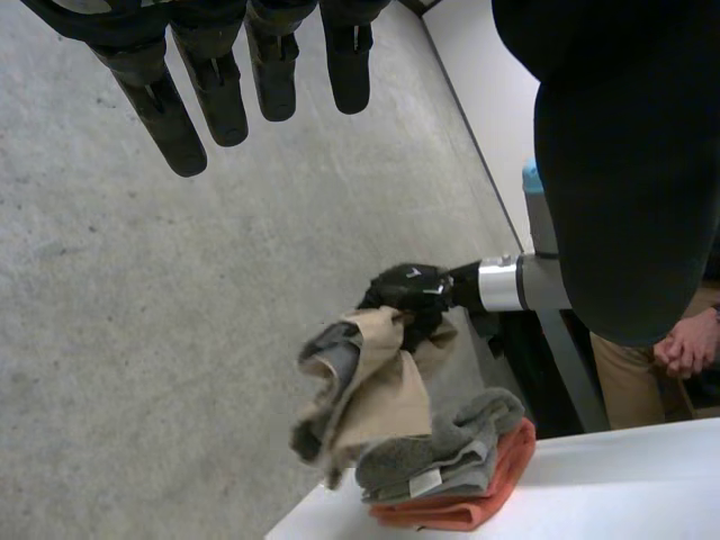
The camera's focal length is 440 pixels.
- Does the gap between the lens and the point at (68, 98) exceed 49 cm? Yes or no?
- Yes.
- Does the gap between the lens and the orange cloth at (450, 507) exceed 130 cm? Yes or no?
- No.
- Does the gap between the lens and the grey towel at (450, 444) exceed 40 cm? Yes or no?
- Yes.
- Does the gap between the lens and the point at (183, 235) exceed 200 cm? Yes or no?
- No.
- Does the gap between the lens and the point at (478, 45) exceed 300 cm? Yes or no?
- No.
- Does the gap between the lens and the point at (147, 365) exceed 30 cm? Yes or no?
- Yes.
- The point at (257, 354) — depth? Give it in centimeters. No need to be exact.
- Around 89 cm.
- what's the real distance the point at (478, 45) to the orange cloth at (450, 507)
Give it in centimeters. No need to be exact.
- Around 247 cm.
